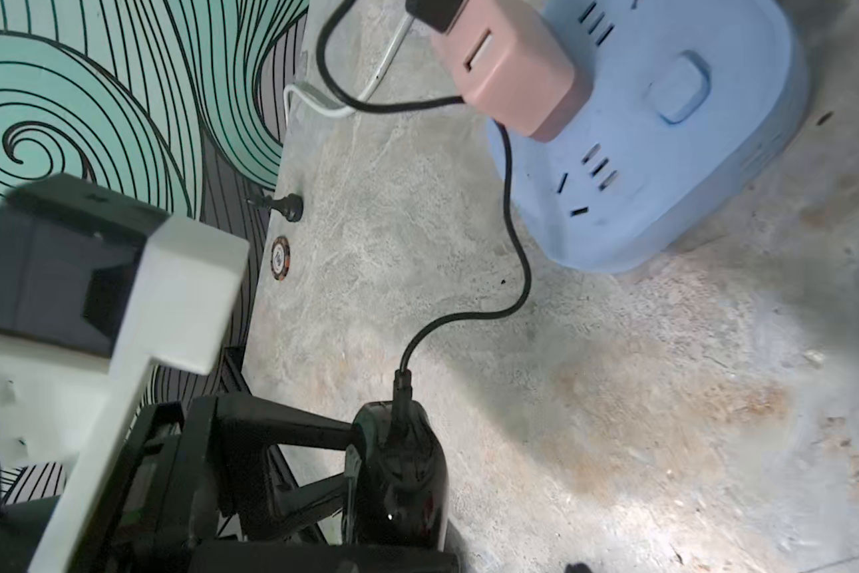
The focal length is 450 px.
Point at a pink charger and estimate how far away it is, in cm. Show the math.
Position in the image: (519, 79)
Opposite edges: (453, 21), (577, 111)
Apparent span = √((577 - 453)² + (111 - 21)²) = 153 px
Real span ≈ 5.1 cm
Distance from the camera = focal length · real span / apparent span = 450 · 5.1 / 153 = 15.0 cm
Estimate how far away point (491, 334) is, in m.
0.234
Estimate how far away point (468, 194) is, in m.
0.245
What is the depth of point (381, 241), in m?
0.306
